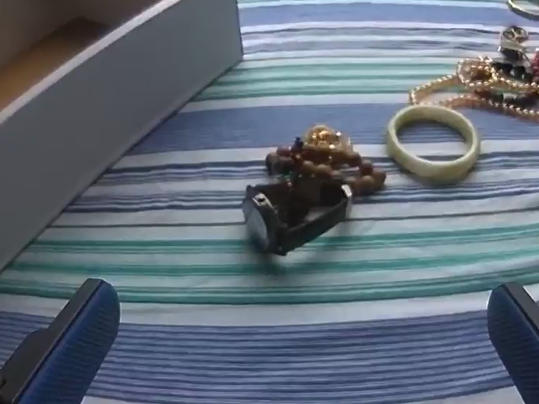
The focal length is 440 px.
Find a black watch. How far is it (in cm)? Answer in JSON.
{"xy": [278, 222], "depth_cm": 26.2}
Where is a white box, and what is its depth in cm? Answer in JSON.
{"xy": [8, 199], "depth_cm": 26.0}
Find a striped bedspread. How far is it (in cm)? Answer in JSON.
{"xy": [326, 397], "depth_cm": 21.3}
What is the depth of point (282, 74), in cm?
41.8
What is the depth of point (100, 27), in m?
0.514
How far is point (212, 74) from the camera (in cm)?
40.9
